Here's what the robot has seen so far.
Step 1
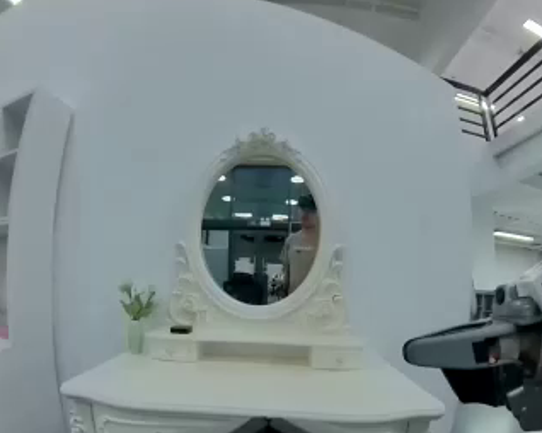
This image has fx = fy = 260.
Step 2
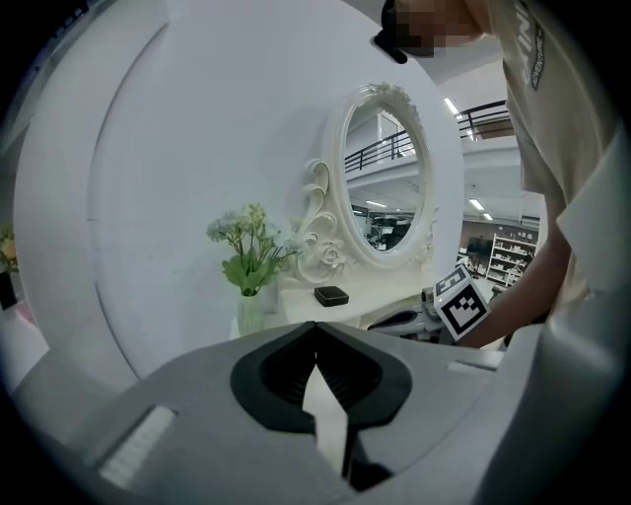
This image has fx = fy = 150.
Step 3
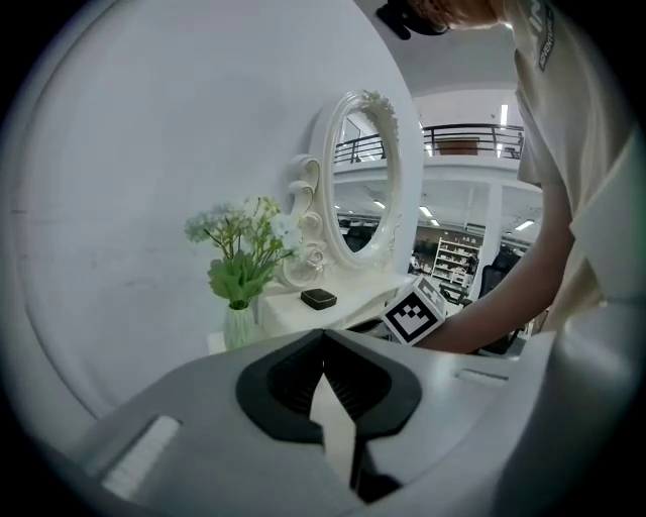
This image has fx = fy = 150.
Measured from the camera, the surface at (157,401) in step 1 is 46.1 cm away.
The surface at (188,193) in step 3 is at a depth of 22.3 cm.
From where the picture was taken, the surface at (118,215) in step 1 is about 107.4 cm away.
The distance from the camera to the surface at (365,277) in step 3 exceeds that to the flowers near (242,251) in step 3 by 43.5 cm.
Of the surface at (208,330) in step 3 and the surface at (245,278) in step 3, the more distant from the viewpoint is the surface at (208,330) in step 3.
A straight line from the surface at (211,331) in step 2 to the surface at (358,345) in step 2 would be 49.4 cm long.
